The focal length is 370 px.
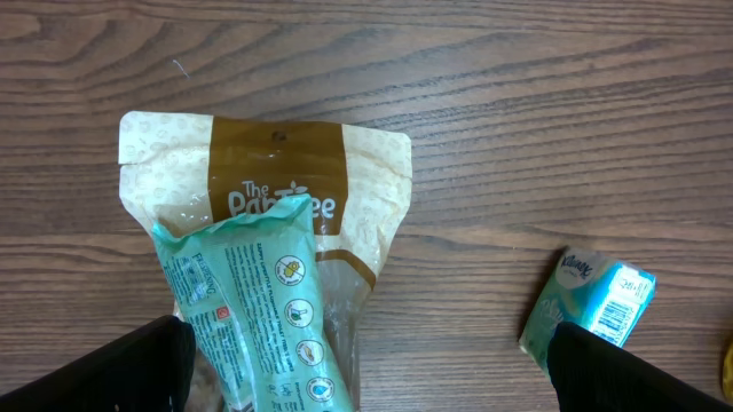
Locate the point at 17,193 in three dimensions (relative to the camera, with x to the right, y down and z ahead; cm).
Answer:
(-20.0, -0.7, 21.0)

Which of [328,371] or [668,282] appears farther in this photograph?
[668,282]

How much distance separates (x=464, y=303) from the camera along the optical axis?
240mm

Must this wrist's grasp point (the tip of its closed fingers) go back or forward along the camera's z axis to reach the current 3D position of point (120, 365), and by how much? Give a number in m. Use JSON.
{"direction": "back", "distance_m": 0.024}

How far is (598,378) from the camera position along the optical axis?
0.252ft

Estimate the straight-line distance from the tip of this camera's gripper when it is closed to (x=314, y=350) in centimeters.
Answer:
7.5

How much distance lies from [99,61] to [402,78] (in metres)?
0.174

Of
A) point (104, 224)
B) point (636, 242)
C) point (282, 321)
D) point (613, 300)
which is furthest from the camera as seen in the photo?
point (636, 242)

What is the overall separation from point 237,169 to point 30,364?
18.0cm

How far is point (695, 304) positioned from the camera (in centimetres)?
25.4

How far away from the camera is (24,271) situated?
0.214 m

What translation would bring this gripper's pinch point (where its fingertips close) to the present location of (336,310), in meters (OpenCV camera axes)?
(-0.016, 0.021, 0.099)

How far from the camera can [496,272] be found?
0.240 meters

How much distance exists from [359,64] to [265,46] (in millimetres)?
55

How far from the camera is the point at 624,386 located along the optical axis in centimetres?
6.9

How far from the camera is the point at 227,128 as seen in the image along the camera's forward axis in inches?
7.59

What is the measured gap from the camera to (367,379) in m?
0.239

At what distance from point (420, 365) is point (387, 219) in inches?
4.05

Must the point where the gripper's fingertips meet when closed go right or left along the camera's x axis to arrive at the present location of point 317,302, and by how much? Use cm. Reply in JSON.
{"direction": "left", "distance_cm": 2.0}

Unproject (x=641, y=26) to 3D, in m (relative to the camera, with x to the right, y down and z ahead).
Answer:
(0.174, -0.114, 0.234)

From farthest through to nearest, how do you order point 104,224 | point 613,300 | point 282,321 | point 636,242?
point 636,242
point 104,224
point 613,300
point 282,321

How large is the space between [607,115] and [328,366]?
0.227 m

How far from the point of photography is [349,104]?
0.223 metres

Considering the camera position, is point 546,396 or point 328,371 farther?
point 546,396

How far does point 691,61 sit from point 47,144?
0.397 meters

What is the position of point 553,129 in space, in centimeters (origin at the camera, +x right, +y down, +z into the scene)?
(11.8, -4.9, 23.5)

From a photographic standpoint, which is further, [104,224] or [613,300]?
[104,224]
